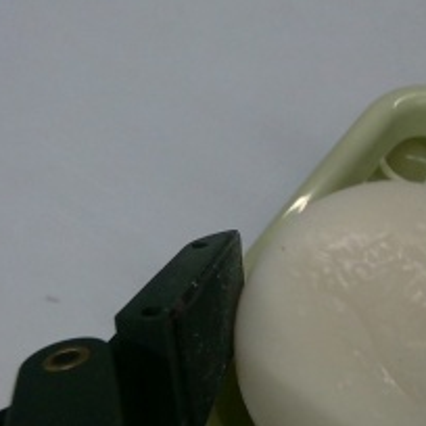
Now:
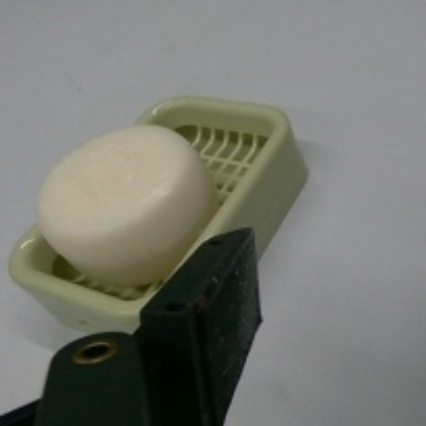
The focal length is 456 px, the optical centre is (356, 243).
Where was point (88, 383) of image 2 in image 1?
on the gripper
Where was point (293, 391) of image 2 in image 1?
out of view
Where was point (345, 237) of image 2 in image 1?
out of view
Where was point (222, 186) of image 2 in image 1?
out of view
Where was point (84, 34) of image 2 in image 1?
out of view
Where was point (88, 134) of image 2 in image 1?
[225, 79]
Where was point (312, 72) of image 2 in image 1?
out of view
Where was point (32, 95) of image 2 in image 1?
out of view
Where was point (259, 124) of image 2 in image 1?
out of view
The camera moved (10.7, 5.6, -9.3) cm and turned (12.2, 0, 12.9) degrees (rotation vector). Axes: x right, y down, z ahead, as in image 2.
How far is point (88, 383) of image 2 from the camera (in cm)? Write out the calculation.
Match in image 1: it moves with the camera, so can't triangulate
Estimated depth ≈ 6.0 cm
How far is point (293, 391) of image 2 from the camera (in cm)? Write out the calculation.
Match in image 1: out of view, so can't triangulate
Estimated depth ≈ 16.7 cm
